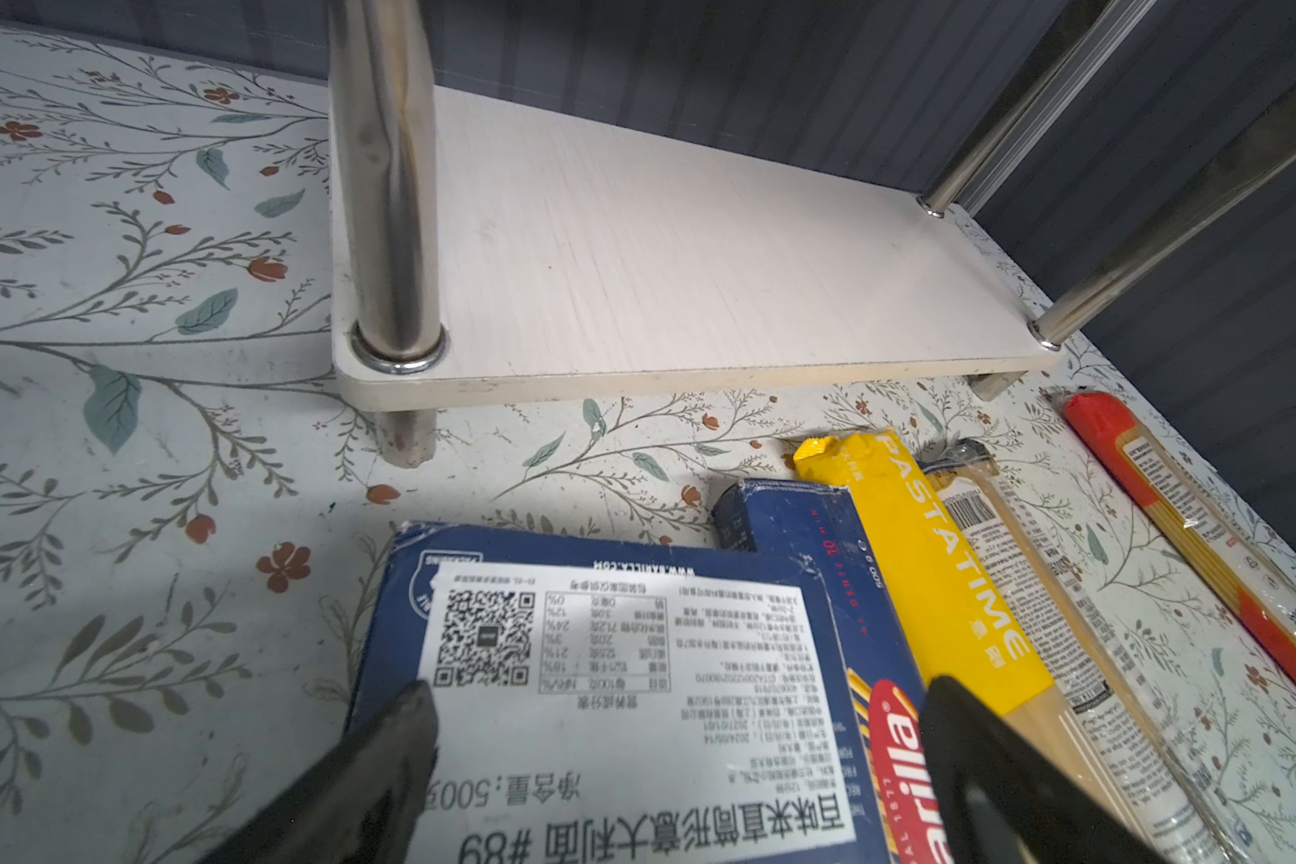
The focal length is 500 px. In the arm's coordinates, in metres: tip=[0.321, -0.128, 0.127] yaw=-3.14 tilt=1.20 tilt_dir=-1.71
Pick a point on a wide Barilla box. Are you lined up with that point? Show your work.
Wide Barilla box: at (651, 724)
Going straight down, the gripper lands at: (620, 749)
Offset right in the picture ≈ 0.008 m
Offset up in the picture ≈ 0.005 m
Picture right, in the arm's axes = (cos(yaw), sin(yaw)) = (cos(-3.14), sin(-3.14)) = (-1.000, -0.002)
Picture up, in the arm's axes = (-sin(yaw), cos(yaw)) = (0.002, -1.000)
Move = offset right × picture right + offset up × picture up = 0.008 × (-1.000, -0.002) + 0.005 × (0.002, -1.000) = (-0.008, -0.005) m
New position = tip + move = (0.321, -0.128) + (-0.008, -0.005) = (0.313, -0.133) m
Length of the move = √((-0.008)² + (-0.005)²) = 0.009 m
Lined up (within 0.02 m)? 0.009 < 0.02, so yes
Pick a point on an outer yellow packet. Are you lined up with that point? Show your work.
Outer yellow packet: at (965, 635)
Going straight down, the gripper lands at: (620, 749)
Offset right in the picture ≈ 0.187 m
Offset up in the picture ≈ 0.062 m
Picture right, in the arm's axes = (cos(yaw), sin(yaw)) = (cos(-3.14), sin(-3.14)) = (-1.000, -0.002)
Picture up, in the arm's axes = (-sin(yaw), cos(yaw)) = (0.002, -1.000)
Move = offset right × picture right + offset up × picture up = 0.187 × (-1.000, -0.002) + 0.062 × (0.002, -1.000) = (-0.187, -0.062) m
New position = tip + move = (0.321, -0.128) + (-0.187, -0.062) = (0.134, -0.190) m
Length of the move = √((-0.187)² + (-0.062)²) = 0.197 m
Lined up (within 0.02 m)? 0.197 ≥ 0.02, so no
